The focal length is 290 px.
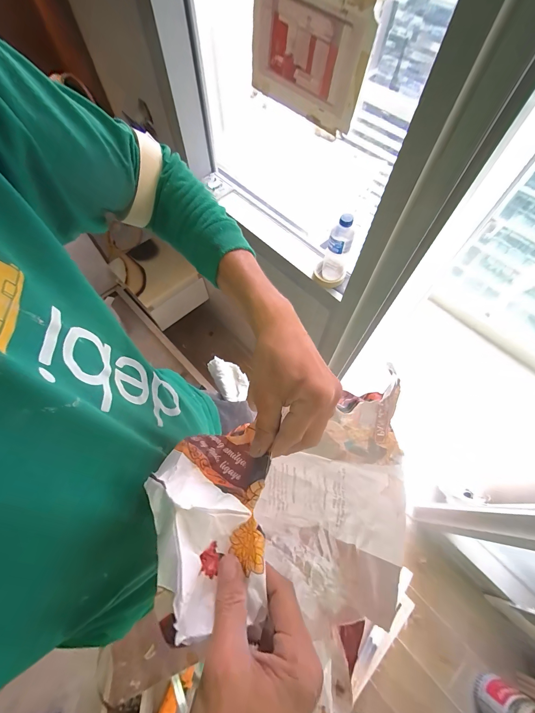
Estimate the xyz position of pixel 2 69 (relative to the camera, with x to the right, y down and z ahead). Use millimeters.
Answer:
(-170, -184, 183)

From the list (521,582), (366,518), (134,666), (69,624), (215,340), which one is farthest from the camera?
(215,340)

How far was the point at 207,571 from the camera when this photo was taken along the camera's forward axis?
22.2cm

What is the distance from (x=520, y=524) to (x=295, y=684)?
106.5 cm

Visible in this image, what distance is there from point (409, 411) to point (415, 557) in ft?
2.332

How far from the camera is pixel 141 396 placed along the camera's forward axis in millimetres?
293

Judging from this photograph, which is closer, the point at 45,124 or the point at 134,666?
the point at 45,124

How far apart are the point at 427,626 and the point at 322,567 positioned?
5.153ft

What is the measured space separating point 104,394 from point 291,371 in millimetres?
160

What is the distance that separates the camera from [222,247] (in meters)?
0.273

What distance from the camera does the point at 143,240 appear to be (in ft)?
5.285

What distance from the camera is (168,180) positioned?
0.290 m

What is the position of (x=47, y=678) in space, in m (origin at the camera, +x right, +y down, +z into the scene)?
(-0.774, 1.136, 1.005)

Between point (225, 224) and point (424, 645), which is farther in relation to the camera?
point (424, 645)

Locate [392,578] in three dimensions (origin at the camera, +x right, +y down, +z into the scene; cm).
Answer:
(12.1, 21.5, 27.6)

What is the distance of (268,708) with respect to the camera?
0.159 meters

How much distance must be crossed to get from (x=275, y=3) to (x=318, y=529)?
0.885 m

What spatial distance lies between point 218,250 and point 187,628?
300mm

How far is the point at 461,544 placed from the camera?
133.2 cm

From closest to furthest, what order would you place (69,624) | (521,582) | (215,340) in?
(69,624), (521,582), (215,340)

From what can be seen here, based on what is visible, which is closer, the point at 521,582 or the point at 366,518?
the point at 366,518

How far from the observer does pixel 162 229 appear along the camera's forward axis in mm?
324

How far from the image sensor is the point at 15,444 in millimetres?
171
